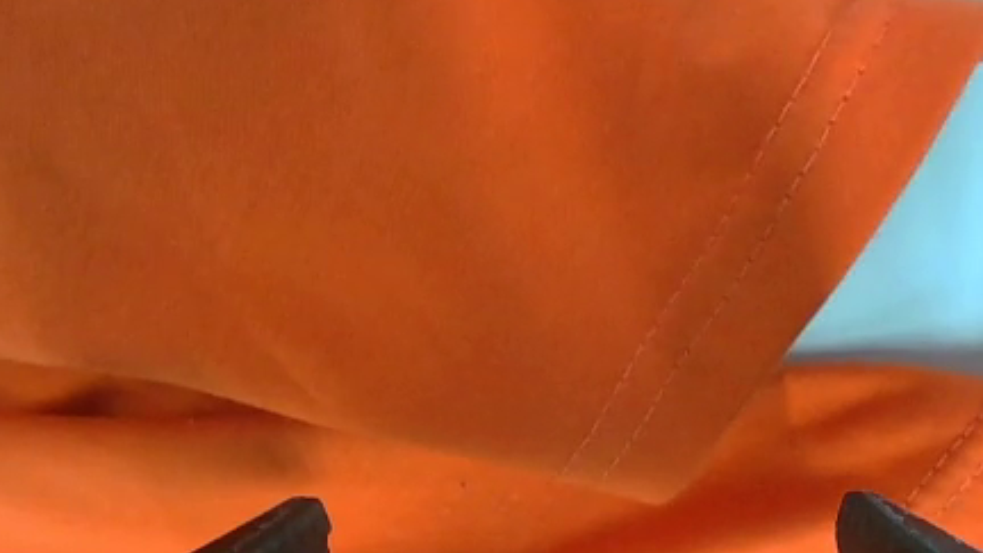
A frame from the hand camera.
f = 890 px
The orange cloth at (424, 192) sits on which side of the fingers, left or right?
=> left
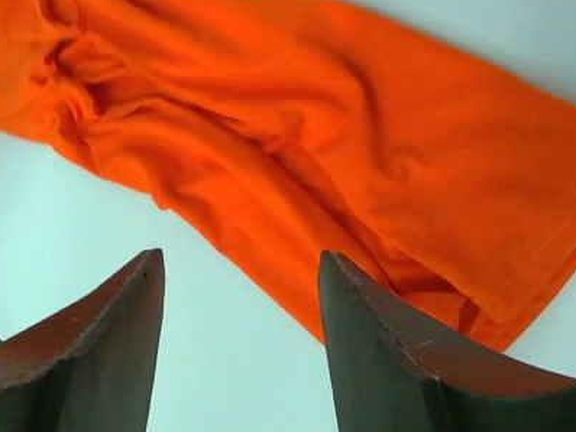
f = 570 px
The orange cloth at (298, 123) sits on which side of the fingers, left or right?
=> right
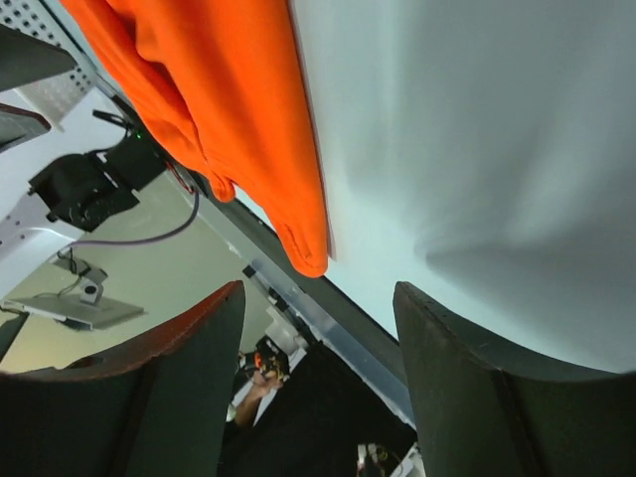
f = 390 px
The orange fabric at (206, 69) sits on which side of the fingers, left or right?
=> left
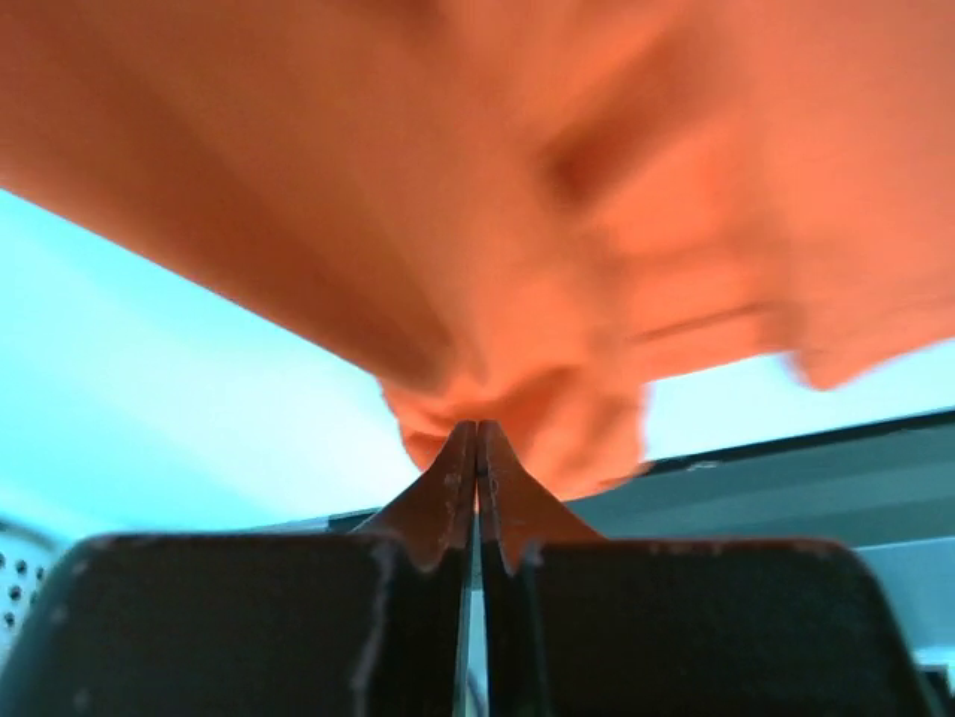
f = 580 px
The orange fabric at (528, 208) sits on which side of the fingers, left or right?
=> right
